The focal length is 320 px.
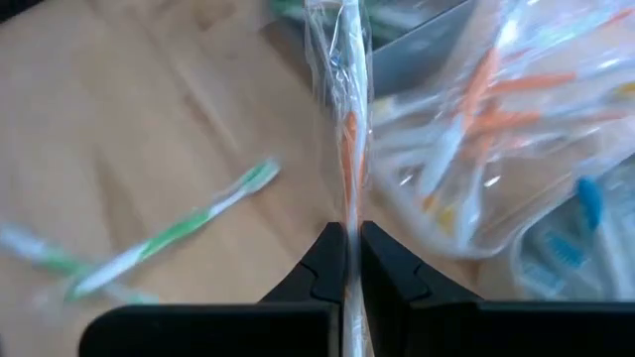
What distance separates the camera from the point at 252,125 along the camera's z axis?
0.291 m

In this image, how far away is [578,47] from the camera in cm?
20.2

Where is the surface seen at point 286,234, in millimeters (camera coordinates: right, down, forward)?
(-29, 44, 250)

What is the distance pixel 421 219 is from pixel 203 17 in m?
0.313

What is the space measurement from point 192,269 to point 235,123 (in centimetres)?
13.1

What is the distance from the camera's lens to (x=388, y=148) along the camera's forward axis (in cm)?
22.9

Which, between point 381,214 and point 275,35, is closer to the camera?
point 381,214

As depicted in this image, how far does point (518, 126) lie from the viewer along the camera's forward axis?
0.207 metres

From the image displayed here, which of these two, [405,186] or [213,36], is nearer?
[405,186]

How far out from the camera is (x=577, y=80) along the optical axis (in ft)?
0.652

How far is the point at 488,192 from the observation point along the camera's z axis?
21.2cm

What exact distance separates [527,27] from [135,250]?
0.325m

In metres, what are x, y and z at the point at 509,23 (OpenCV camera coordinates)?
(0.120, -0.100, 0.205)

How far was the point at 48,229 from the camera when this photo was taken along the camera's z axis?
27.0 cm

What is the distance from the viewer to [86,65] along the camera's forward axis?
338mm

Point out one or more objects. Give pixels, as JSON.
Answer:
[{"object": "wrapped orange-and-white plastic toothbrush", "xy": [345, 149]}]

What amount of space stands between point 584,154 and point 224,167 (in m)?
0.261

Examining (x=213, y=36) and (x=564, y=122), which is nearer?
(x=564, y=122)
